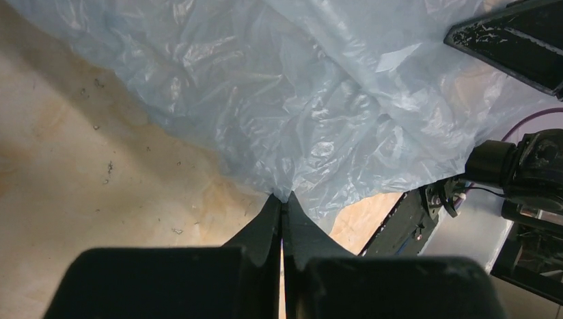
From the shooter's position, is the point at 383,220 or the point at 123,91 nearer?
the point at 123,91

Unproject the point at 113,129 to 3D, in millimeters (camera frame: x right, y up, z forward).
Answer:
(-78, 14, 137)

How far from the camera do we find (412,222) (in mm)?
378

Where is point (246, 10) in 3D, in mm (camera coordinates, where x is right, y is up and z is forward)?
(-19, 81, 160)

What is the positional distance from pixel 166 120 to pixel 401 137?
0.165 metres

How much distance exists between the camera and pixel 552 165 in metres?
0.316

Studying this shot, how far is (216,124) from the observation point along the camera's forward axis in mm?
163

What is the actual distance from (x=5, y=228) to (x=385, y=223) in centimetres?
32.0

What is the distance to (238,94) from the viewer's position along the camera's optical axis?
0.166m

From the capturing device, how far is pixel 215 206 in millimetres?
184

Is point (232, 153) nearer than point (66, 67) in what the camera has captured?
No

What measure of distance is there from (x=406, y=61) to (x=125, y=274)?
227mm

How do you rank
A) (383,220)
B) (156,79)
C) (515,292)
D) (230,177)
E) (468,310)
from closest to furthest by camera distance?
(468,310) → (156,79) → (230,177) → (383,220) → (515,292)

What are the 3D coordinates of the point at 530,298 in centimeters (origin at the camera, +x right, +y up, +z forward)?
(244.3, -135.7, 285.5)

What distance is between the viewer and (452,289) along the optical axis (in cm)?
3.1

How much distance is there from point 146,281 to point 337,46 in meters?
0.186

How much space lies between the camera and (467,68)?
232mm

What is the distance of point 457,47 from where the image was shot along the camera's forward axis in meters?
0.221

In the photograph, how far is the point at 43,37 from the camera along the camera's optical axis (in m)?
0.114

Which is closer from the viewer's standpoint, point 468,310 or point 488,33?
point 468,310

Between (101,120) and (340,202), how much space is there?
0.152 meters

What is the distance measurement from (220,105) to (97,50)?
0.061m

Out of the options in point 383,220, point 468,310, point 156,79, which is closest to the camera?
point 468,310
